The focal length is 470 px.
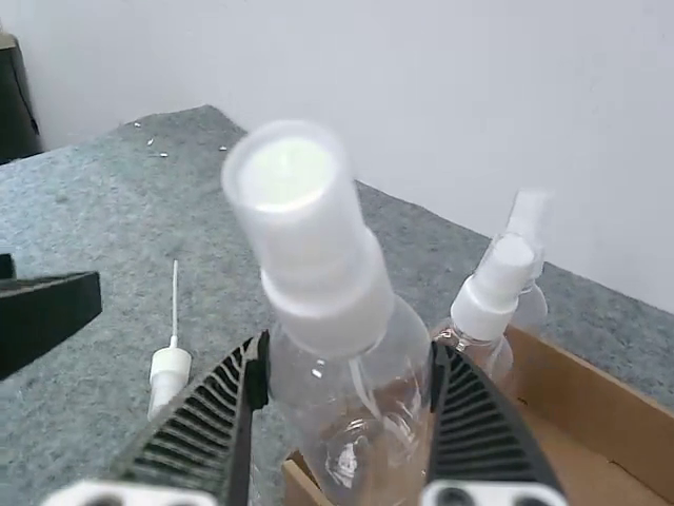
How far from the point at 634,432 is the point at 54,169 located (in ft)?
1.828

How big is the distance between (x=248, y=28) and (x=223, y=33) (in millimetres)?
46

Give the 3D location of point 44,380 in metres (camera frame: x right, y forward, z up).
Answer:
(-0.187, 0.294, -0.078)

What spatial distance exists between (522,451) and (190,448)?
59 mm

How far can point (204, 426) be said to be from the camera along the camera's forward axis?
0.295 ft

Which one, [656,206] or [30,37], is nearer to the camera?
[656,206]

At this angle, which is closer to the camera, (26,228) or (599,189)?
(599,189)

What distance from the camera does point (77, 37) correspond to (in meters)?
0.780

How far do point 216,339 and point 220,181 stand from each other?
0.734ft

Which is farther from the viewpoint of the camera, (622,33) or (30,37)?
(30,37)

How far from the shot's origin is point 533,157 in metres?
0.384

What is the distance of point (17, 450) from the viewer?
25.6 cm

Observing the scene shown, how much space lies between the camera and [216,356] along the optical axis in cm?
31.4

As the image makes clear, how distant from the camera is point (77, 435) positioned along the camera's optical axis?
0.869ft

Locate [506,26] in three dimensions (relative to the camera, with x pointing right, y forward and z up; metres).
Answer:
(0.118, 0.355, 0.169)

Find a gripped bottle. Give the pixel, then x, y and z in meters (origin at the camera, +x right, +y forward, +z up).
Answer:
(353, 395), at (0.001, 0.102, -0.030)

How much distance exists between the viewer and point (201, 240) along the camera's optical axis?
1.362ft

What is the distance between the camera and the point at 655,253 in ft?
1.170
